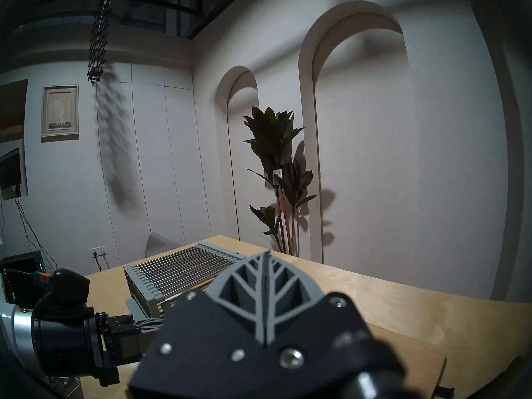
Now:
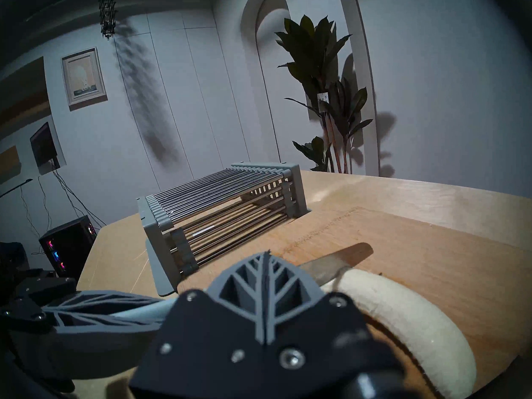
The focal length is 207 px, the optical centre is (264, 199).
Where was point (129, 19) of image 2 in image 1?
[114, 65]
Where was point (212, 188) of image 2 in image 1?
[186, 269]
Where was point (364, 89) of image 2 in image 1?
[310, 172]
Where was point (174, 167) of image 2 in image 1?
[132, 214]
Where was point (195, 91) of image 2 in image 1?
[164, 145]
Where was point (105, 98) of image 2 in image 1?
[77, 137]
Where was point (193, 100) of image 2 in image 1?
[161, 153]
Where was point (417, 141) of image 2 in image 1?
[353, 215]
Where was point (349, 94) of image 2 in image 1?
[299, 173]
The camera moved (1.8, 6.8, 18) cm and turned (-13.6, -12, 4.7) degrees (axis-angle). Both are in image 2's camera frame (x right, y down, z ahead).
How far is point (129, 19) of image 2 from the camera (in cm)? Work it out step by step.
Same point in image 1: (114, 65)
Lens distortion: too large to triangulate
Depth ≈ 175.3 cm
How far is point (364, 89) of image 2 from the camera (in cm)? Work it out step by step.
Same point in image 1: (310, 172)
Lens distortion: too large to triangulate
Depth ≈ 115.8 cm
